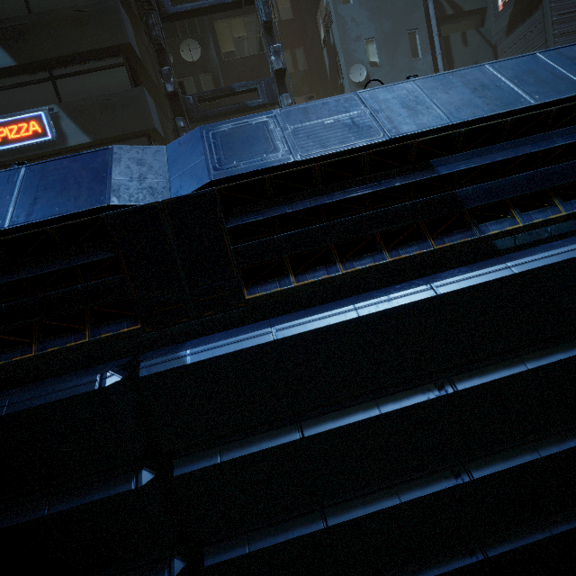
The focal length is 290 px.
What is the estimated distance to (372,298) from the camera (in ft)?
8.70

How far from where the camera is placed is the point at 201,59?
13531 mm

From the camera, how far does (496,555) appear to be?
2957mm

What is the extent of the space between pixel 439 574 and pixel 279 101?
14248 mm

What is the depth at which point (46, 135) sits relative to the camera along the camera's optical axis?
1051cm

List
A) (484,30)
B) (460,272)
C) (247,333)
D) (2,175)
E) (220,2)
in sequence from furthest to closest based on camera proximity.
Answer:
(484,30), (220,2), (2,175), (460,272), (247,333)

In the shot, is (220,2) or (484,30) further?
(484,30)

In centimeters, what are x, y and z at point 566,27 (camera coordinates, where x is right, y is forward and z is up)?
(1311, 1355, 1226)

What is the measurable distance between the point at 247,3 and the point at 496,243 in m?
14.9

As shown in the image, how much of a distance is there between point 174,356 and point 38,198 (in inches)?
82.1

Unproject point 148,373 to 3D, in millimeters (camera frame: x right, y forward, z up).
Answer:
(-1154, 2391, -713)

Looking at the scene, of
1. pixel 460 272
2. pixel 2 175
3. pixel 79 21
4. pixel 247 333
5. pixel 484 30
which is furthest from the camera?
pixel 484 30

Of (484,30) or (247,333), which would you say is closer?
(247,333)

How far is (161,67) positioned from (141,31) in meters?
3.28

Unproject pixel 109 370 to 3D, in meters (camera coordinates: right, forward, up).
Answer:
(-1.54, 2.48, -0.71)

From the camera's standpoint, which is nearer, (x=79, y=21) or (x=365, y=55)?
(x=79, y=21)

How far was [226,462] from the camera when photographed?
2547mm

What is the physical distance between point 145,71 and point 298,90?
9.71m

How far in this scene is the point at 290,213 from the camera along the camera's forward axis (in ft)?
9.60

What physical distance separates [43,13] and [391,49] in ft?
47.6

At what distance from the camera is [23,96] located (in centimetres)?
1070

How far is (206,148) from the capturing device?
2.99 meters

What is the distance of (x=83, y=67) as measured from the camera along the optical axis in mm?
10781
